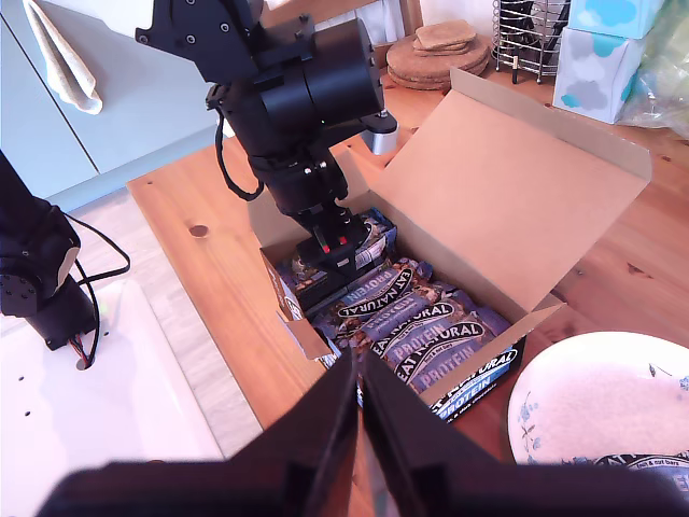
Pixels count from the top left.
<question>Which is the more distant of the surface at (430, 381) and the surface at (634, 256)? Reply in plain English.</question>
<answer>Out of the surface at (430, 381) and the surface at (634, 256), the one further from the camera is the surface at (634, 256).</answer>
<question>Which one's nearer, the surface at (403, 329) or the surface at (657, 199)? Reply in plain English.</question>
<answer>For the surface at (403, 329) versus the surface at (657, 199), closer to the camera is the surface at (403, 329).</answer>
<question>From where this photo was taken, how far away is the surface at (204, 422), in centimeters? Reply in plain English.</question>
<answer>From the look of it, the surface at (204, 422) is 46.6 cm from the camera.</answer>
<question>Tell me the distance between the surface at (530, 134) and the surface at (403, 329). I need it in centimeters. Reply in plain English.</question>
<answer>Between the surface at (530, 134) and the surface at (403, 329), the distance is 21.9 cm.</answer>
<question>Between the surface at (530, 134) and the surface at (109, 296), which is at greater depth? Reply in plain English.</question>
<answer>Checking the surface at (530, 134) against the surface at (109, 296), the farther from the camera turns out to be the surface at (109, 296).</answer>
